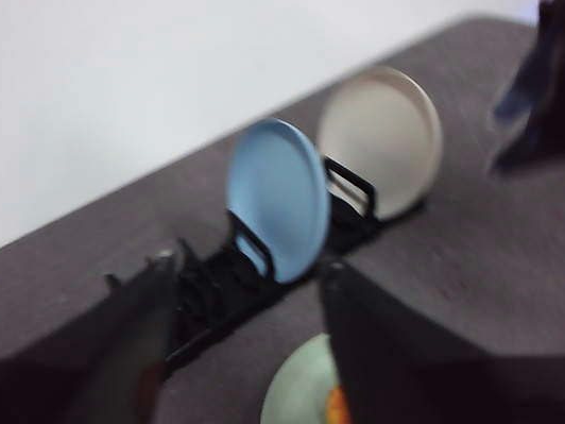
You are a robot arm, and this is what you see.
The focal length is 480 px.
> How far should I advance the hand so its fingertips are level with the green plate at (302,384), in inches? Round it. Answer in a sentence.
Counting only the direction the gripper points, the green plate at (302,384) is ahead of the jaw tips by 11 in.
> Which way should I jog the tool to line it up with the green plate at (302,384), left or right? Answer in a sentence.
To grasp the green plate at (302,384), the jaws have to slide right.
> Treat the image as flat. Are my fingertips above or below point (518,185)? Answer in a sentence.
In the image, the fingertips are below point (518,185).
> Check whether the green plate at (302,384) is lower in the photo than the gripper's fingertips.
Yes.
